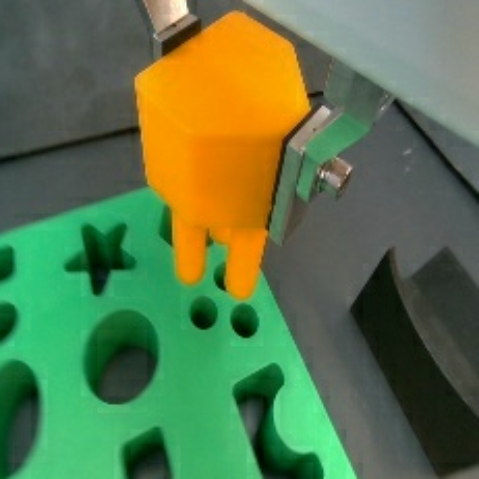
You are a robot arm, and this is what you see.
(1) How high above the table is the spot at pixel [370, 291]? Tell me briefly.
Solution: It's 4 cm up.
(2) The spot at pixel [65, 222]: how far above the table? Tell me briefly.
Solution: It's 5 cm up.
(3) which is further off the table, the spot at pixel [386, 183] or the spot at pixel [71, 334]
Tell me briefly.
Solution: The spot at pixel [71, 334] is higher.
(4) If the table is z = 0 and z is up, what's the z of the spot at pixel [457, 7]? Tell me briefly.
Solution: It's 25 cm up.
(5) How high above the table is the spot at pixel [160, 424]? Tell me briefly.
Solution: Its height is 5 cm.
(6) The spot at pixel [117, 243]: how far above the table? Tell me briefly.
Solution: It's 3 cm up.
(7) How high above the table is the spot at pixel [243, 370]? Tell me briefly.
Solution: Its height is 5 cm.
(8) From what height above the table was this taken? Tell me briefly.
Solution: It's 27 cm up.
